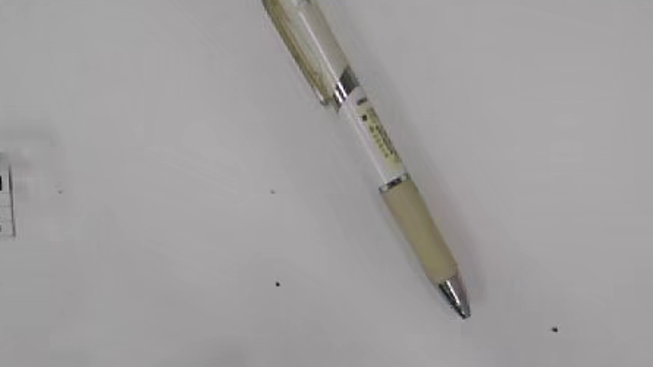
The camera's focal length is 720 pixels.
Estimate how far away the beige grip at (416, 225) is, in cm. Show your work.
Physical size ~ 3.6 cm
Opposite edges: (396, 185), (445, 279)
Size in the image = sqrt((445 - 396)**2 + (279 - 185)**2) = 106 px
Depth = focal length * physical size / size in the image = 720 * 3.6 / 106 = 24.5 cm
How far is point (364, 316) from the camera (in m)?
0.26
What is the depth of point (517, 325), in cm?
26.0
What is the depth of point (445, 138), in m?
0.25
